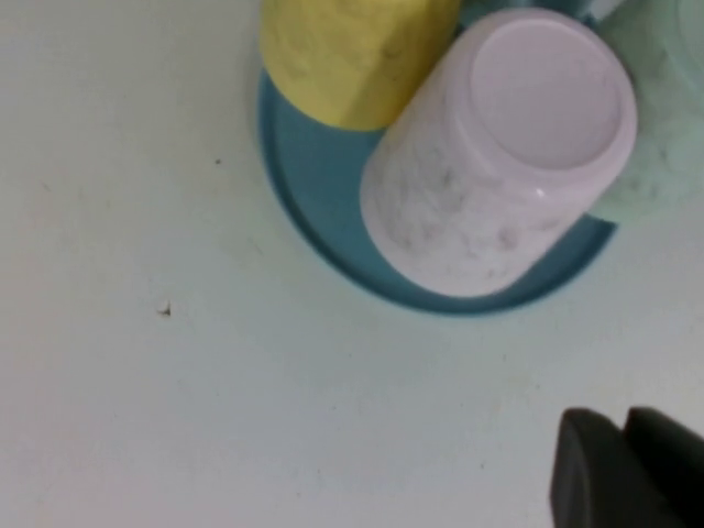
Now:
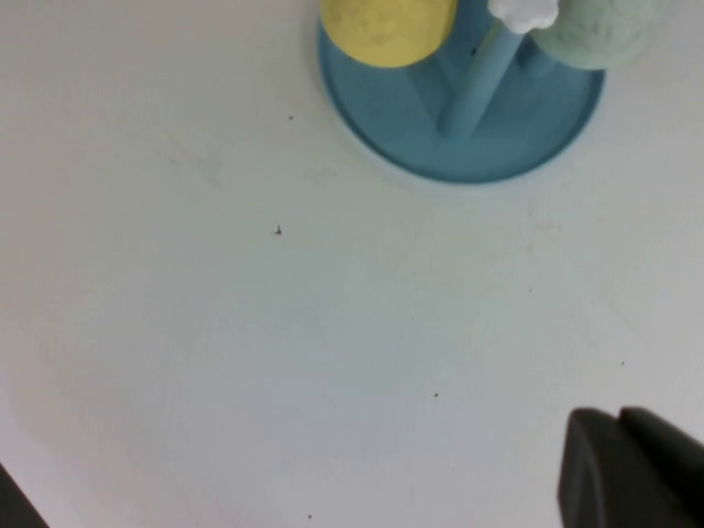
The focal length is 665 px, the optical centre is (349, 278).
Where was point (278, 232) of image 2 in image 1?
[166, 312]
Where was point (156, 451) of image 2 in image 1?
out of view
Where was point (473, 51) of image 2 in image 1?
hidden
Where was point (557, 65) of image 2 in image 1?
hidden
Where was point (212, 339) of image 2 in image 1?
[39, 447]
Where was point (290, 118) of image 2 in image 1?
[214, 165]
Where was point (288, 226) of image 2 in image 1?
[179, 308]
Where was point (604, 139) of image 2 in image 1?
[612, 270]
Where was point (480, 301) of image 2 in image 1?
[412, 456]
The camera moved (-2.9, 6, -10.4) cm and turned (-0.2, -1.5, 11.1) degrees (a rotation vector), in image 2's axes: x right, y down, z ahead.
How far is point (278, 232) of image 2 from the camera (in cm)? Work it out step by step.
In image 1: (166, 312)
Lens distortion: small
Without the rotation = (166, 312) rotated by (0.2, 1.5, -11.1) degrees = (194, 342)
Shift in y = 342 - 232 = 110 px
Pixels from centre = 342 - 278 = 64 px
Depth = (focal length × move down - pixels from centre × move ahead) / shift = (665 × 6 - 64 × (-10.4)) / 110 = (3990 - (-665.6)) / 110 = 4655.6 / 110 = 42.3 cm
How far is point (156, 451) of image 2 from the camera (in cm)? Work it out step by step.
In image 1: out of view, so can't triangulate
Depth ≈ 38.7 cm
